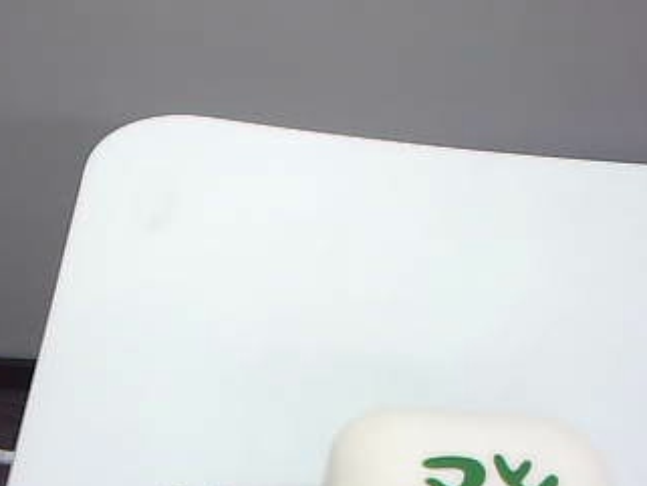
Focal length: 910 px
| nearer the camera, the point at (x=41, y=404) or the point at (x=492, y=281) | The point at (x=41, y=404). |
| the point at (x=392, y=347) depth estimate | 15.1 inches. |
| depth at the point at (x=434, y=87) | 34.5 inches. |
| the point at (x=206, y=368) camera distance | 14.4 inches. |
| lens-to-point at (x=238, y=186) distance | 17.5 inches. |
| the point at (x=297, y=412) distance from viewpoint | 14.0 inches. |
